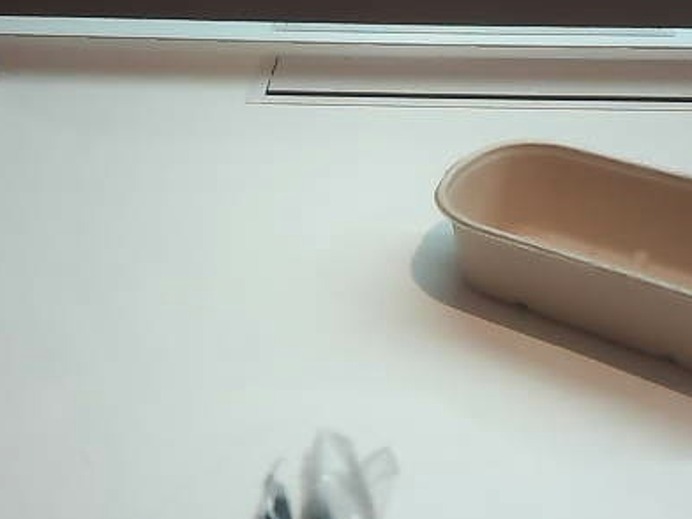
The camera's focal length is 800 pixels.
What's the camera's distance to point (689, 449)? Tell me briefly.
Point (689, 449) is at a depth of 31.9 centimeters.
Estimate the distance from the camera to point (235, 473). Tell me briefly.
In camera coordinates, point (235, 473) has a depth of 31.2 centimeters.
Depth to point (283, 142), please. Use a full sentence.
The distance between the camera and point (283, 142) comes out to 56.8 centimeters.
Is the separation between point (421, 343) and the camera under 20 centimeters?
No.
Compare the depth of point (2, 75) and point (279, 260). Which is farther? Use a full sentence.
Of point (2, 75) and point (279, 260), the one with the larger depth is point (2, 75).
